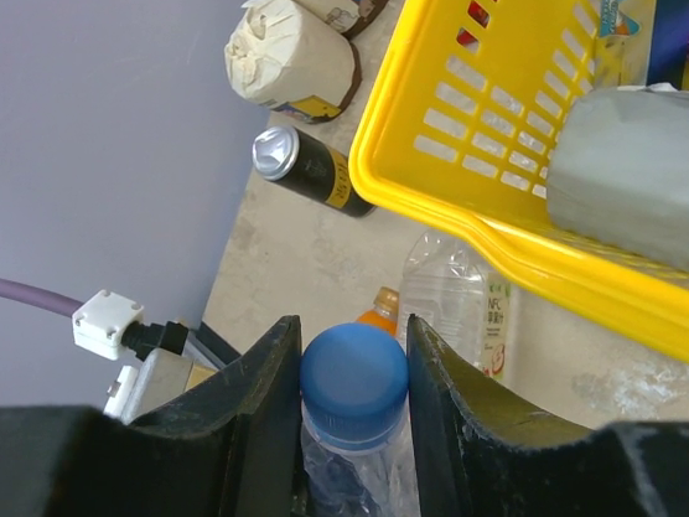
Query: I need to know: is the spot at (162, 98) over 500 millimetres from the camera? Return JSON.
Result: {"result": true}
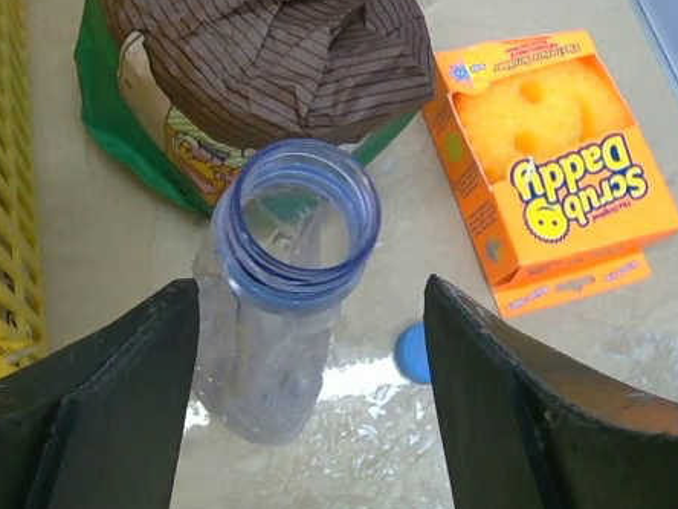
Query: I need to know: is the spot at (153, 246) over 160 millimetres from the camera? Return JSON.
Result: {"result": true}
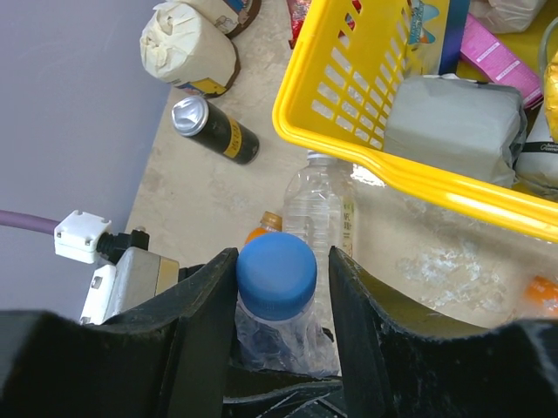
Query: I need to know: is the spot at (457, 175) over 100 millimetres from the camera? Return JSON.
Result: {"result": true}
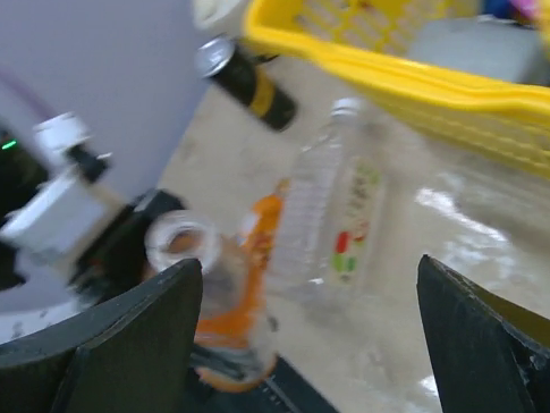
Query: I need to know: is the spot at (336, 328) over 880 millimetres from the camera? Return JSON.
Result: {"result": false}
